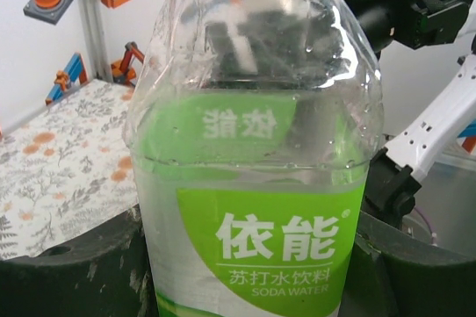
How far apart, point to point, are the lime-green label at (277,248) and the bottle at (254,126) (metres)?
0.028 m.
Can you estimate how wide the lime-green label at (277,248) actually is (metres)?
0.036 m.
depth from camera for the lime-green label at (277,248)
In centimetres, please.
7.6 cm.
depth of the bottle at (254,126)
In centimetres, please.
6.8 cm.
